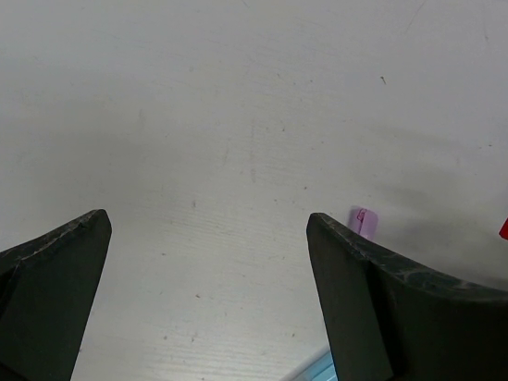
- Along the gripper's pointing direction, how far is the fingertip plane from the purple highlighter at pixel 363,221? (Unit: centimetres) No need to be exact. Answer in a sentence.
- The fingertips would come level with the purple highlighter at pixel 363,221 after a forward move of 12 cm.
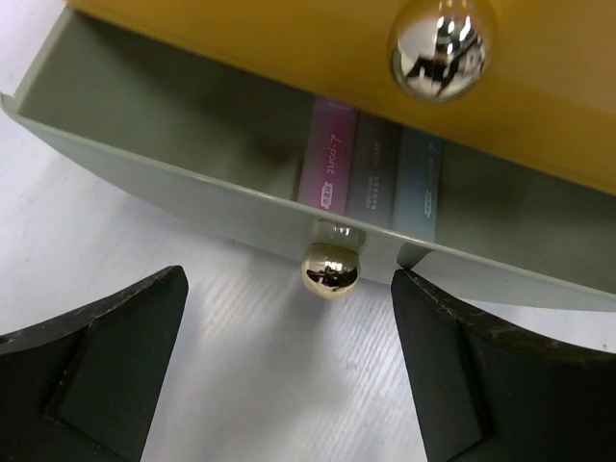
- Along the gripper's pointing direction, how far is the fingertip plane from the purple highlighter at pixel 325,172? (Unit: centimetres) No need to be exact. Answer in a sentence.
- The fingertips would come level with the purple highlighter at pixel 325,172 after a forward move of 6 cm.
